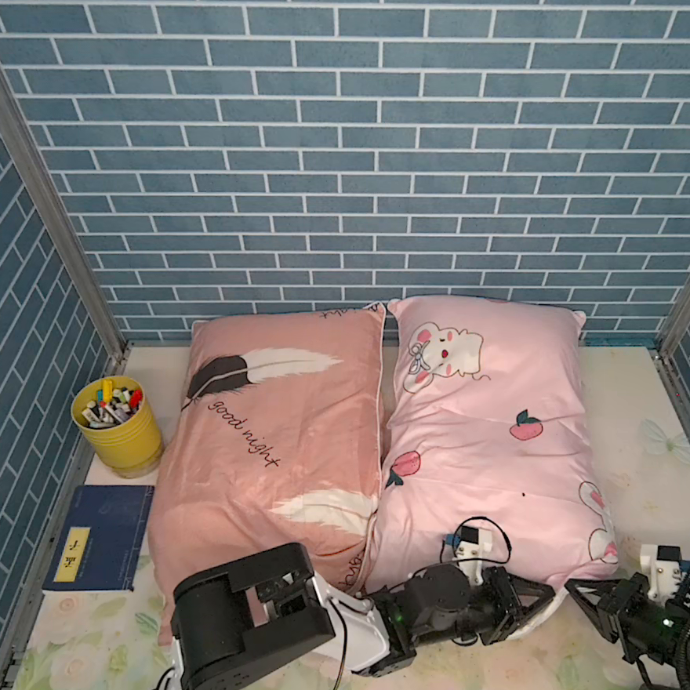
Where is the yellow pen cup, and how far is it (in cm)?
(114, 412), 94.5 cm
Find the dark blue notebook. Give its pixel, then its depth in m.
(97, 548), 0.932 m
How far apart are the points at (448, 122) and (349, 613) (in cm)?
74.2
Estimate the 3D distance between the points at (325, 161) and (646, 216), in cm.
58.0
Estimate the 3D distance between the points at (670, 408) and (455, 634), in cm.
69.4
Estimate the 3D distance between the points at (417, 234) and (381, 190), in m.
0.110
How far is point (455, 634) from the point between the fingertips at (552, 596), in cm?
15.0
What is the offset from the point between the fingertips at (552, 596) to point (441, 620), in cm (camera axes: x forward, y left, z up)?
-11.3, 16.4, 1.1
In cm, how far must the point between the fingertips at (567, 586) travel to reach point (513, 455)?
21.9
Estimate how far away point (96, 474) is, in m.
1.027
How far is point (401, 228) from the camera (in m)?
1.054
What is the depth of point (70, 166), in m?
0.958
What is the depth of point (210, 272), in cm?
112.8
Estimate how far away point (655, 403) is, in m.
1.160
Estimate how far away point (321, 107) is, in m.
0.889
